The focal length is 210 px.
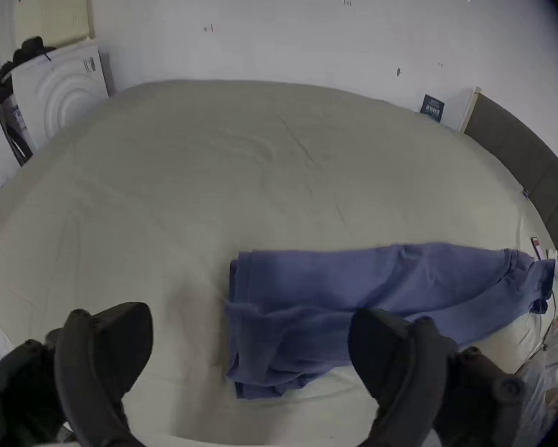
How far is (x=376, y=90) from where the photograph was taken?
877 millimetres

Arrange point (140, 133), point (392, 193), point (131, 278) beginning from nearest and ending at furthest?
point (131, 278), point (392, 193), point (140, 133)

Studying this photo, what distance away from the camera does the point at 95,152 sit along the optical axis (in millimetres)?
339

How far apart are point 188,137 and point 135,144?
13.1 cm

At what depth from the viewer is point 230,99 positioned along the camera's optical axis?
578 mm

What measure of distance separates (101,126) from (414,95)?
147.3cm

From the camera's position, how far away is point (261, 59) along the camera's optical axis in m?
0.78

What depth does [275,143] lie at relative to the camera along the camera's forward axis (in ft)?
1.26

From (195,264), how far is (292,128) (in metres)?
0.37

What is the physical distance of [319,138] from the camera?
1.383ft

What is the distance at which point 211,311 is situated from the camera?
0.618 ft

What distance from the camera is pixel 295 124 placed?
46.4 centimetres

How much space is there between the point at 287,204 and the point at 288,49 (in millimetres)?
915

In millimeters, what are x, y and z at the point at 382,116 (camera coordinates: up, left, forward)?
(393, -402, 649)

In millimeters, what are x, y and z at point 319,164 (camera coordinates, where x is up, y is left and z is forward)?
(104, -73, 352)

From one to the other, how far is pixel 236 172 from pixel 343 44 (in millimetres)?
946

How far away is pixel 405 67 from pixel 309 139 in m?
0.95

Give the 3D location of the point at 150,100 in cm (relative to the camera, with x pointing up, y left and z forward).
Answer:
(47.0, 47.3, 58.1)

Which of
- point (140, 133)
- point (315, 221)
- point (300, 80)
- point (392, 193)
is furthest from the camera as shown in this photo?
point (300, 80)

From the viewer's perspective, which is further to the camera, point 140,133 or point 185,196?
point 140,133

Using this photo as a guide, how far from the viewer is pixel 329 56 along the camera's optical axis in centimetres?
76.1

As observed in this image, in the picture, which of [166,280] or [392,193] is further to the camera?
[392,193]
